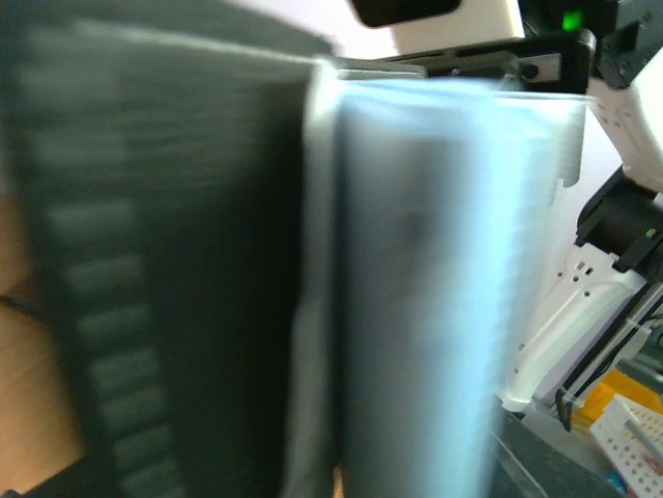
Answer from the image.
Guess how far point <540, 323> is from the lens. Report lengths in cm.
43.3 centimetres

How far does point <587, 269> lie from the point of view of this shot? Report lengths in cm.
41.2 centimetres

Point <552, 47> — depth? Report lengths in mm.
149 millimetres

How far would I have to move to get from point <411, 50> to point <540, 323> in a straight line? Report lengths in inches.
14.3 inches

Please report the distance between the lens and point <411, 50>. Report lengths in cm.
17.2 centimetres

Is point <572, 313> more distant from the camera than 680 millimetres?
No

